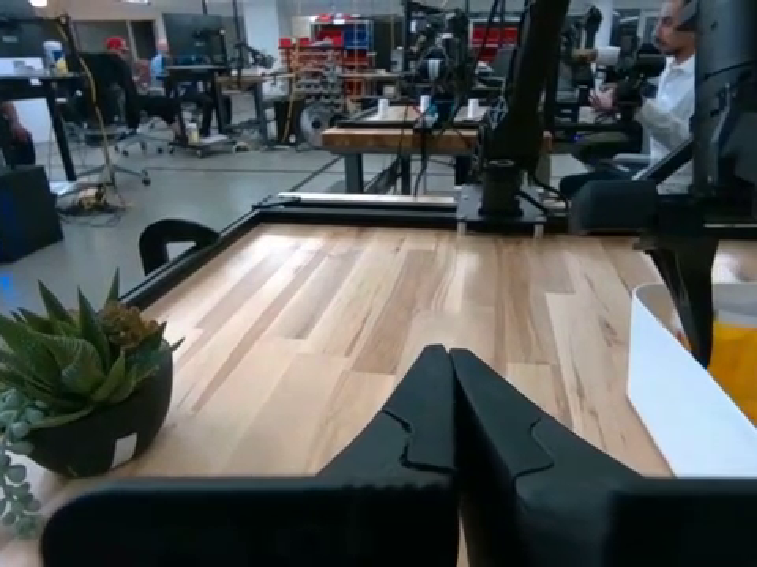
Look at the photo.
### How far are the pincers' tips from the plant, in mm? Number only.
241

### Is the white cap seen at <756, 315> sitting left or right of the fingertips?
right

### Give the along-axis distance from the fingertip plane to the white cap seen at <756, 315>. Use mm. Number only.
154

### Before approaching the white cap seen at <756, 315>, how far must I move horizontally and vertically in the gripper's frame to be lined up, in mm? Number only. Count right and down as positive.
[176, 52]

